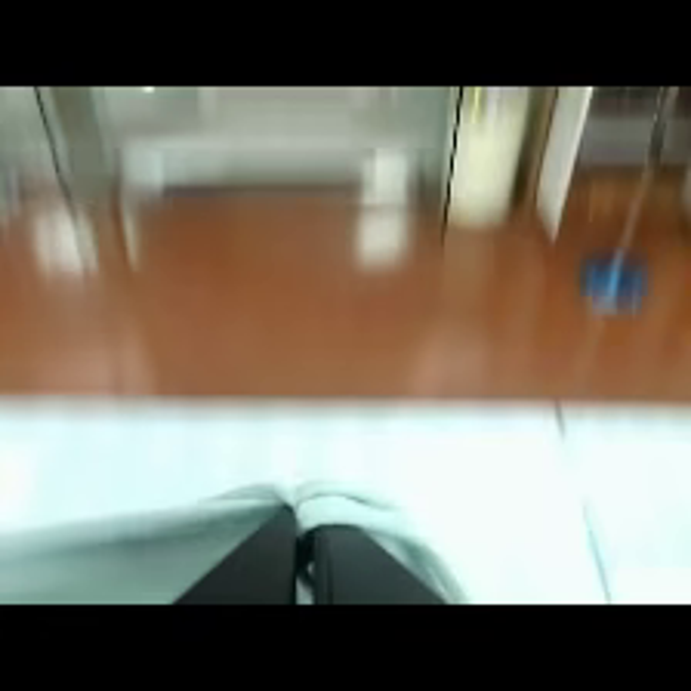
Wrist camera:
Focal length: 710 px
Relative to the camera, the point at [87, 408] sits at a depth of 96 cm.
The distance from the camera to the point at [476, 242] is 124 cm.
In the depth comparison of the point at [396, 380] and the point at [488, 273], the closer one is the point at [396, 380].
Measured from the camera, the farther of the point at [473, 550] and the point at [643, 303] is the point at [643, 303].
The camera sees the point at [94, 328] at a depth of 108 cm.
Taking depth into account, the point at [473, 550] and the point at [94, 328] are 65 cm apart.
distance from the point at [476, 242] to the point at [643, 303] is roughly 29 cm
